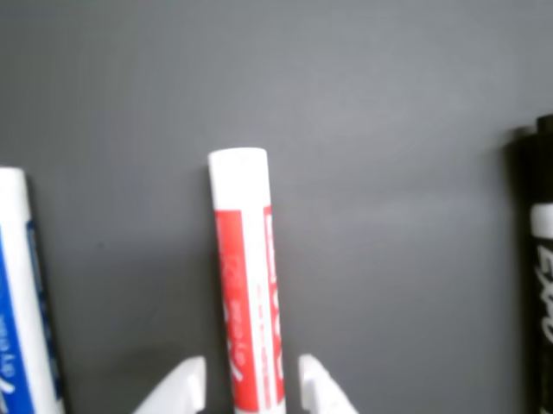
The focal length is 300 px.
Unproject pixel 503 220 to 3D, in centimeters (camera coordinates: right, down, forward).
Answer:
(7.6, 0.3, 10.0)

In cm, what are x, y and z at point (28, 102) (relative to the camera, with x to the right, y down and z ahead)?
(-8.7, -3.9, 10.6)

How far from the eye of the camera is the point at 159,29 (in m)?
0.102

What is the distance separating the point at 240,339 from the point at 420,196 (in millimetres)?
74

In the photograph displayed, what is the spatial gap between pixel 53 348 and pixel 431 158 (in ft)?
0.471

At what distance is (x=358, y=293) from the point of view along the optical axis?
0.340ft

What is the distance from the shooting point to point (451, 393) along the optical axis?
0.342 feet

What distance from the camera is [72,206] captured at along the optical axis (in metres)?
0.107

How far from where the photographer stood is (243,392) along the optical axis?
0.089 meters

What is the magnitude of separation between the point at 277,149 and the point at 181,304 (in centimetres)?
6.4

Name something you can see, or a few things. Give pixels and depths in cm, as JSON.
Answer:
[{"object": "red marker", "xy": [249, 297], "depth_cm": 8.7}, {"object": "blue marker", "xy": [22, 303], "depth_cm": 9.2}, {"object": "black marker", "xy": [544, 277], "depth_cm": 9.2}]

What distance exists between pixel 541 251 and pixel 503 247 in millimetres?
10

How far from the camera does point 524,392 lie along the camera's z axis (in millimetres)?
103

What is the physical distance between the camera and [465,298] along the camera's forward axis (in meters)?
0.102

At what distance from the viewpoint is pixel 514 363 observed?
4.05 inches
